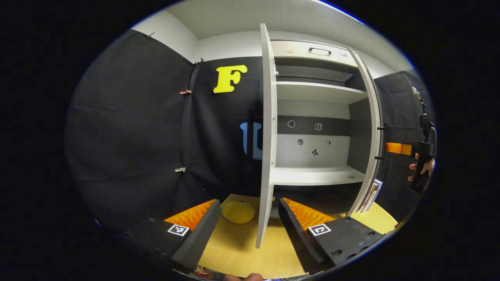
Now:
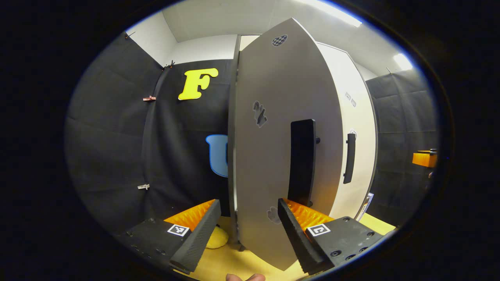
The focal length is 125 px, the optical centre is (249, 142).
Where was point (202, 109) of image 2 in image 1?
[235, 101]
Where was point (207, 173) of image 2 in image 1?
[240, 156]
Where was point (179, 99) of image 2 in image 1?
[214, 92]
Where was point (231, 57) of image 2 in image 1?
[259, 54]
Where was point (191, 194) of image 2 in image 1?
[225, 175]
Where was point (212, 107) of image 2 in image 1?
[245, 99]
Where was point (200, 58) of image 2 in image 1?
[228, 55]
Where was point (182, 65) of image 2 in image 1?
[212, 62]
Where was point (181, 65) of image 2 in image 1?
[211, 62]
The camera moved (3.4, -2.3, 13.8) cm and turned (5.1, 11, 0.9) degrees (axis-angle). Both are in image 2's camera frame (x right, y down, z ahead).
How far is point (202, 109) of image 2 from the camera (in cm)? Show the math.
Match in image 1: (235, 101)
Lens distortion: too large to triangulate
Depth by eye ≈ 78.0 cm
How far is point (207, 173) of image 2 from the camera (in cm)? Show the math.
Match in image 1: (240, 156)
Lens distortion: too large to triangulate
Depth by eye ≈ 76.7 cm
